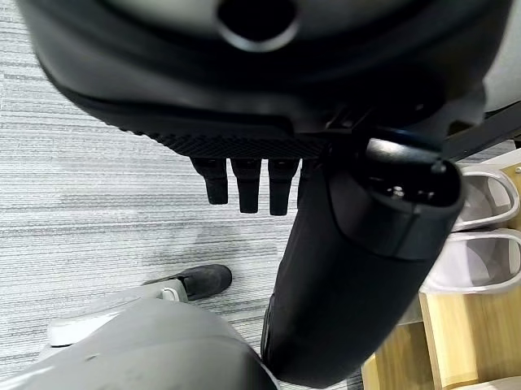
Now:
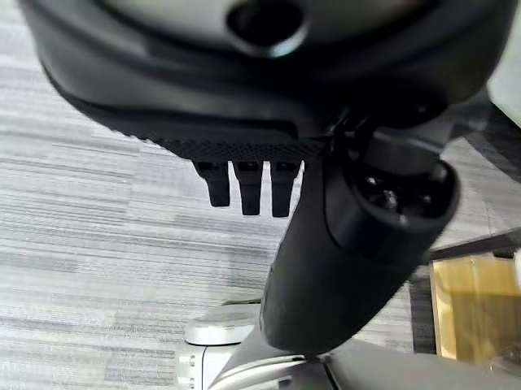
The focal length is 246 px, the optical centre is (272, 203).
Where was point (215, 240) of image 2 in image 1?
[114, 218]
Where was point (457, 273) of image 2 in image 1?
hidden
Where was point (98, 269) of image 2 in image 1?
out of view
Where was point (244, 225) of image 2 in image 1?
[148, 198]
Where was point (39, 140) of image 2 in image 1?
out of view
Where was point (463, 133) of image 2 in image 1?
on the gripper
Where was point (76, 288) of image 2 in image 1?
out of view
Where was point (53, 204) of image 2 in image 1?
out of view
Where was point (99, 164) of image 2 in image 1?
out of view
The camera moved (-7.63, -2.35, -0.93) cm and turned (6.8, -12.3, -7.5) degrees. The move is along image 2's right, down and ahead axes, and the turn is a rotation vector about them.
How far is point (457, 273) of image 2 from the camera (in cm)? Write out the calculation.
Match in image 1: hidden, so can't triangulate
Estimated depth ≈ 47.8 cm
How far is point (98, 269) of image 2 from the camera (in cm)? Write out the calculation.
Match in image 1: out of view, so can't triangulate
Estimated depth ≈ 49.2 cm
